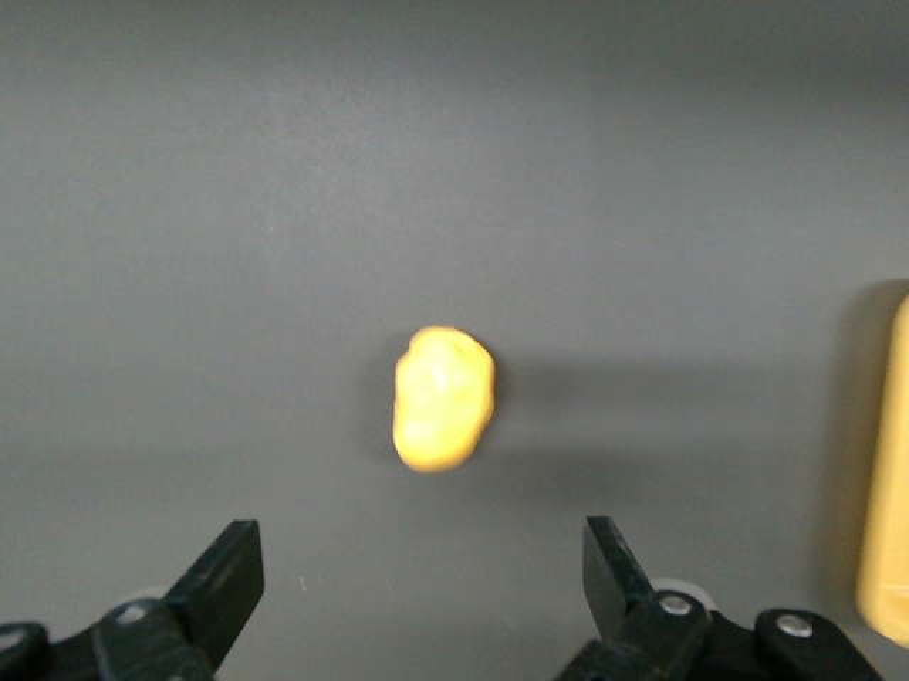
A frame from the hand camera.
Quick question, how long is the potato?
9.4 cm end to end.

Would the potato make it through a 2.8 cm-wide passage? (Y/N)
N

